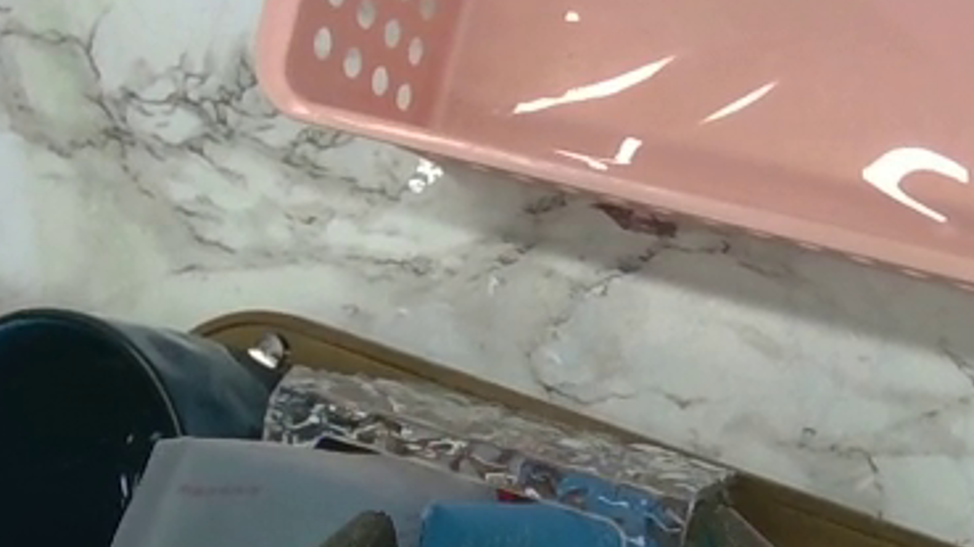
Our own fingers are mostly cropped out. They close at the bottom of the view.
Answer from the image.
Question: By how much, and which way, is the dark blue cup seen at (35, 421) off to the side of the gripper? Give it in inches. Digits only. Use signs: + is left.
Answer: 5.9

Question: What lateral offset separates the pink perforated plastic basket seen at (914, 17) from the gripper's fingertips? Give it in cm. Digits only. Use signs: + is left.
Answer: -10.4

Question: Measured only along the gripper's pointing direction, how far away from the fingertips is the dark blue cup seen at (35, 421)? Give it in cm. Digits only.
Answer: 10.3

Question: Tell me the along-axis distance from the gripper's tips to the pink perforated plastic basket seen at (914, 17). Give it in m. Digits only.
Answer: 0.203

